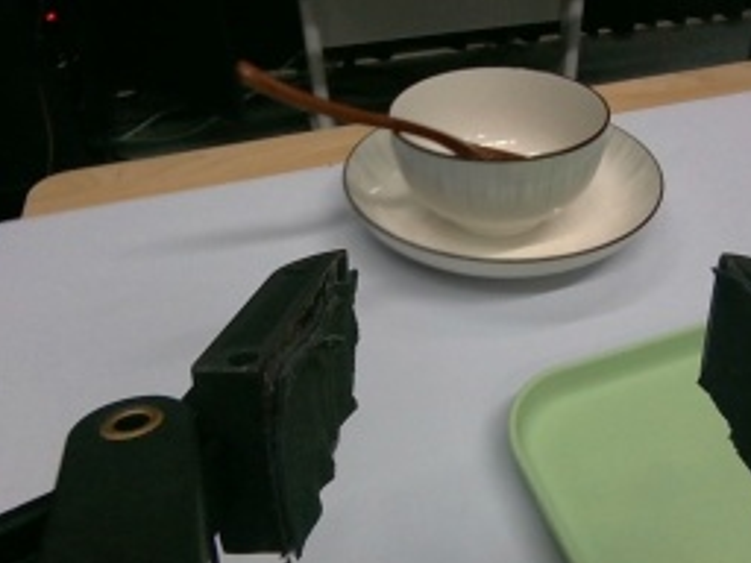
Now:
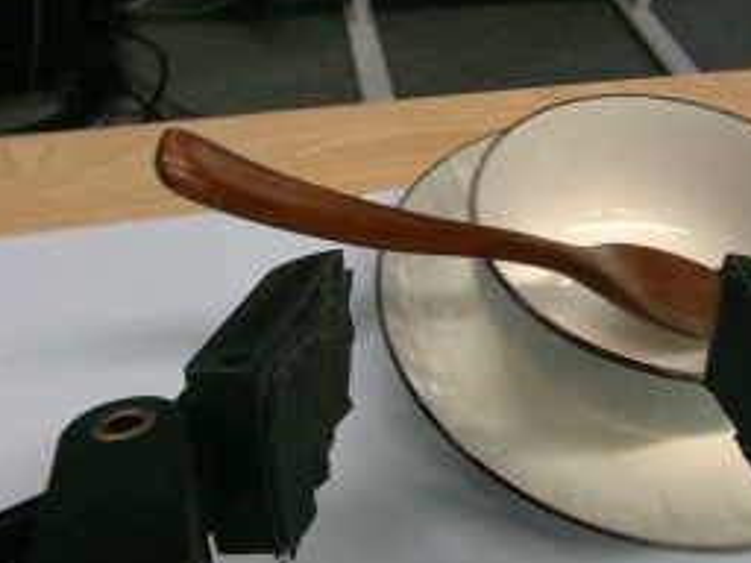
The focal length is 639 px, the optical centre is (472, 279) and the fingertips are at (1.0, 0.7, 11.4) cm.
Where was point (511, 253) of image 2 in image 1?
[411, 129]
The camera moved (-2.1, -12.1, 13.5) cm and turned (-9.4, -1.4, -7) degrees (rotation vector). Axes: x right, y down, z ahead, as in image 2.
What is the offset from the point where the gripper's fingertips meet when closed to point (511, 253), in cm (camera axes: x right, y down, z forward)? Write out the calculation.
In image 1: (411, 129)
Lens distortion: small
Without the rotation = (411, 129) rotated by (9.4, 1.4, 7) degrees = (450, 8)
Parallax in y = 8 − 253 = -245 px
Pixels from centre = 8 − 279 = -271 px
Depth = (focal length × move down − pixels from centre × move ahead) / parallax = (639 × (-12.1) − (-271) × 13.5) / (-245) = (-7731.9 − (-3658.5)) / (-245) = -4073.4 / (-245) = 16.6 cm
Right of the camera = (x − centre x) × depth / focal length = (511 − 472) × 16.6 / 639 = 1.0 cm
Down from the camera = (y − centre y) × depth / focal length = (253 − 279) × 16.6 / 639 = -0.7 cm
From the fingertips = (right, down, depth) − fingertips = (1.0, -0.7, 16.6) − (1.0, 0.7, 11.4) = (0.0, -1.4, 5.2) cm
If I closed now, would that point be between the fingertips? no
